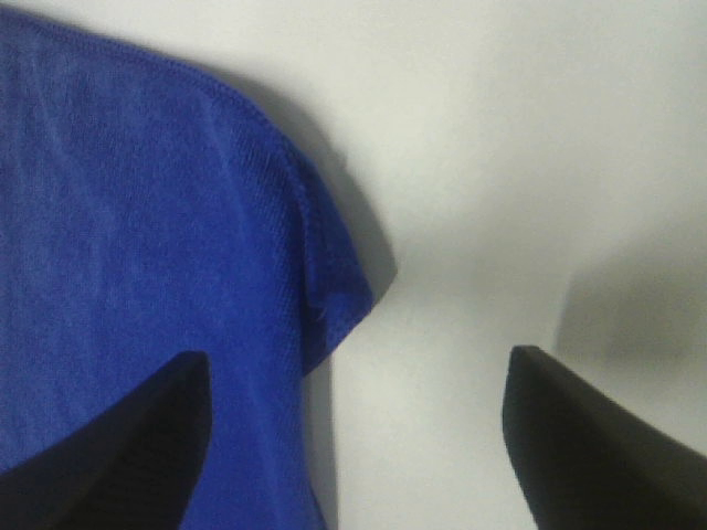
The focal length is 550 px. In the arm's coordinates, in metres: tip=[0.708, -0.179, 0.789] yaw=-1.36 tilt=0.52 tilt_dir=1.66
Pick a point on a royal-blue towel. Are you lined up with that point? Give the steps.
Royal-blue towel: at (168, 226)
Spot straight below the gripper: (429, 315)
Gap right in the image ~ -0.094 m
Gap up in the image ~ 0.014 m
Image right, in the arm's axes = (cos(yaw), sin(yaw)) = (cos(-1.36), sin(-1.36)) = (0.209, -0.978)
Image up, in the arm's axes = (-sin(yaw), cos(yaw)) = (0.978, 0.209)
Move = gap right * image right + gap up * image up = -0.094 * (0.209, -0.978) + 0.014 * (0.978, 0.209) = (-0.006, 0.095) m
New position = tip + move = (0.708, -0.179) + (-0.006, 0.095) = (0.702, -0.084) m
Distance to move = sqrt((-0.006)**2 + 0.095**2) = 0.095 m
Lined up (within 0.02 m)? 0.095 >= 0.02, so no
